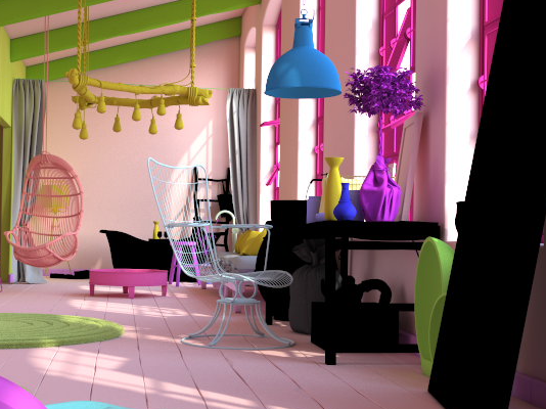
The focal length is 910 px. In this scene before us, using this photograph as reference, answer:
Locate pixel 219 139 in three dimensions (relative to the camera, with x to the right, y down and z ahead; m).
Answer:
(-0.86, -1.03, 14.40)

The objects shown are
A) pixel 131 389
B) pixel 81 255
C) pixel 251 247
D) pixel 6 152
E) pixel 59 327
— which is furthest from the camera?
pixel 81 255

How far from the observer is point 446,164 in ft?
17.5

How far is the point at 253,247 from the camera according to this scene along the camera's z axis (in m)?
9.50

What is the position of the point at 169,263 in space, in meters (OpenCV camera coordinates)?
(-1.49, 0.85, 12.94)

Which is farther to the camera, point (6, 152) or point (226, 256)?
point (6, 152)

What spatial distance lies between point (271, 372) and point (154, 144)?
385 inches

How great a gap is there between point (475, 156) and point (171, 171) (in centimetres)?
1025

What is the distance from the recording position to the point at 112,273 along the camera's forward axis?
964 centimetres

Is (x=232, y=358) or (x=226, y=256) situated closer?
(x=232, y=358)

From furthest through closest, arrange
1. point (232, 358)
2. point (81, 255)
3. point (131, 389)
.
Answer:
point (81, 255), point (232, 358), point (131, 389)

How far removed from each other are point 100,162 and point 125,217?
0.95 meters

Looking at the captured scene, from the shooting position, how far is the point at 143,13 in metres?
12.1

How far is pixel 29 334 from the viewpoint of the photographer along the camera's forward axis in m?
5.72

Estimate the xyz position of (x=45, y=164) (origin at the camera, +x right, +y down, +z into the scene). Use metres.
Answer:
(-2.66, -0.47, 10.42)

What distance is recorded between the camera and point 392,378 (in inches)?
186

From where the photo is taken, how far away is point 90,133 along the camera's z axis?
14059mm

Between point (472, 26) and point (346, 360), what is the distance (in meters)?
2.07

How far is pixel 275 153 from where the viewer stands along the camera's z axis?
12208 mm

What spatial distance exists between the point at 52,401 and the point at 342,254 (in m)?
3.83

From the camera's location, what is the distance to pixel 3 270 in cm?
1194

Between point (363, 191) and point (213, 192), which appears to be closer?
point (363, 191)

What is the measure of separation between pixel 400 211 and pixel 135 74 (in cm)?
924
